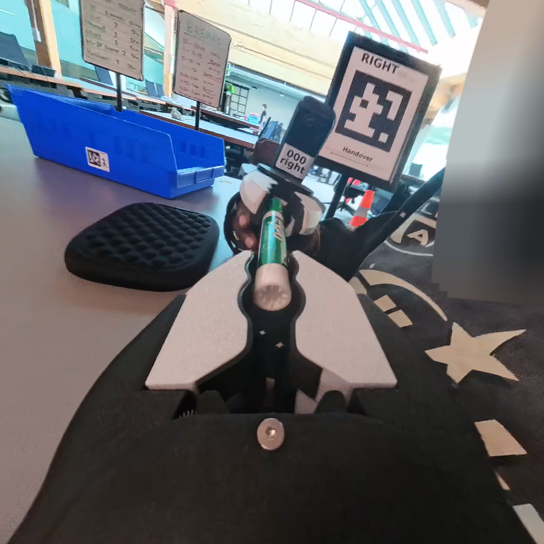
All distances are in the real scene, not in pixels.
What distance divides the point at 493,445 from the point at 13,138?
0.814 m

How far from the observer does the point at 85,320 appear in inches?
6.73

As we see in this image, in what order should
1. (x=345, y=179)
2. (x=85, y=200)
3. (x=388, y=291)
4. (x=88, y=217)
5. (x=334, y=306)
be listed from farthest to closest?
(x=345, y=179) > (x=85, y=200) > (x=88, y=217) > (x=388, y=291) > (x=334, y=306)

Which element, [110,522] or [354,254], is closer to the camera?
[110,522]

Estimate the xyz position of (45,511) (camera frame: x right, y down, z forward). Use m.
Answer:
(-0.041, 0.043, 0.043)

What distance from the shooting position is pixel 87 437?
0.053 m

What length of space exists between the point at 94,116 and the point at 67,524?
1.599 ft

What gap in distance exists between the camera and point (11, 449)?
0.106 m

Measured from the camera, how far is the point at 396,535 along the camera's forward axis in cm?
3.7

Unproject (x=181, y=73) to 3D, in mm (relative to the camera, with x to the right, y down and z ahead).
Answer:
(-461, -1017, 1216)

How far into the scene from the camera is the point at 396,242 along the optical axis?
10.84 inches

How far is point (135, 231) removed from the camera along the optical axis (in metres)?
0.256

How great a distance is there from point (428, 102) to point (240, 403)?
2.541 ft

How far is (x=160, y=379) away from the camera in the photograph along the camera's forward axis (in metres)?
0.064

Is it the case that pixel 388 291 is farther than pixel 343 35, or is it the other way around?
pixel 343 35

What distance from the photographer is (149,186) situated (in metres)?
0.408

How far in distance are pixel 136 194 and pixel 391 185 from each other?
58.1 centimetres

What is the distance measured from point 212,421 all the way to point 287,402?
0.121 meters

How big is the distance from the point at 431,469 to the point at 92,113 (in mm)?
516

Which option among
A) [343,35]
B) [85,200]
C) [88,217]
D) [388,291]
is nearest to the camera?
[388,291]

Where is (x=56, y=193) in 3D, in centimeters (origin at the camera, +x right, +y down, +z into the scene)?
(-29.7, -10.8, 32.9)

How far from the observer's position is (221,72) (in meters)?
1.256

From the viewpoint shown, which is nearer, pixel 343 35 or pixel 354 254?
pixel 354 254
